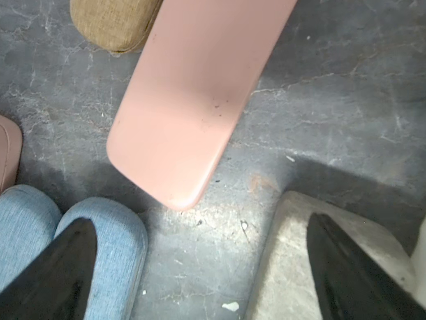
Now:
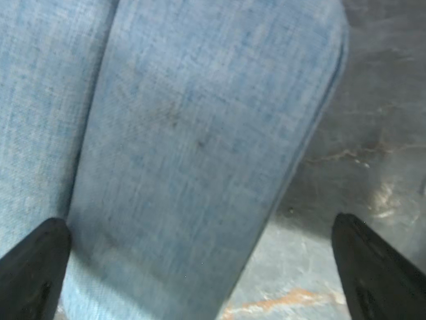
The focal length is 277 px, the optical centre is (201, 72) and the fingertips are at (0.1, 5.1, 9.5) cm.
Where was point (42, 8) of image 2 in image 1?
[19, 240]
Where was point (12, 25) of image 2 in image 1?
[7, 247]
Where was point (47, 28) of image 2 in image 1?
[21, 249]
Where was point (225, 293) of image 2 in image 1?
out of view
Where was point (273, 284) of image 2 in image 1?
out of view
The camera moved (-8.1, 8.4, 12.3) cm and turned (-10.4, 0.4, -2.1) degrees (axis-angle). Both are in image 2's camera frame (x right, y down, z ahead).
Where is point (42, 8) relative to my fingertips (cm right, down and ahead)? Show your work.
In image 1: (19, 240)
Lens distortion: small, but non-square pixels can throw off triangulation
Depth by eye ≈ 8.0 cm
Right of the camera = (x - centre x) · depth / focal length = (42 - 201) · 8.0 / 277 = -4.6 cm
Down from the camera = (y - centre y) · depth / focal length = (8 - 72) · 8.0 / 277 = -1.8 cm
Offset = (right, down, depth) - fingertips = (-4.6, -1.8, 8.0) - (0.1, 5.1, 9.5) = (-4.7, -6.9, -1.5) cm
Between the fingers? no
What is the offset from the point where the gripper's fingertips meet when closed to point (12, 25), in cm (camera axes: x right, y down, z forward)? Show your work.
In image 1: (7, 247)
Lens distortion: small, but non-square pixels can throw off triangulation
Depth by eye ≈ 8.2 cm
Right of the camera = (x - centre x) · depth / focal length = (12 - 201) · 8.2 / 277 = -5.6 cm
Down from the camera = (y - centre y) · depth / focal length = (25 - 72) · 8.2 / 277 = -1.4 cm
Offset = (right, down, depth) - fingertips = (-5.6, -1.4, 8.2) - (0.1, 5.1, 9.5) = (-5.7, -6.5, -1.3) cm
Between the fingers? no
